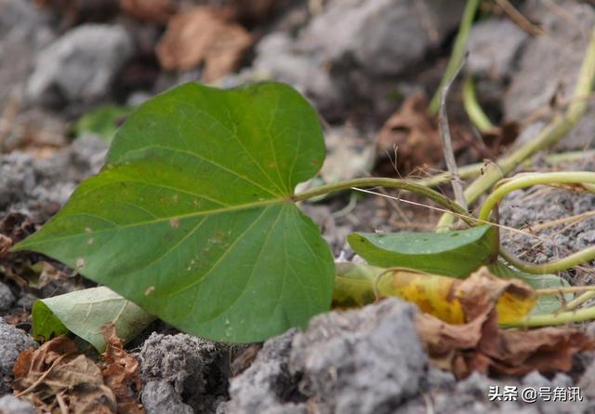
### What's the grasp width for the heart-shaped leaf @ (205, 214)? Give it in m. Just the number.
0.086

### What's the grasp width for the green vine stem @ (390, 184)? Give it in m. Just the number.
0.003

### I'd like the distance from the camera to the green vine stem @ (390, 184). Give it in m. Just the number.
0.413

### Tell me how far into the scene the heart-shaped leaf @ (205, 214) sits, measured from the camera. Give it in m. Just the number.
0.407

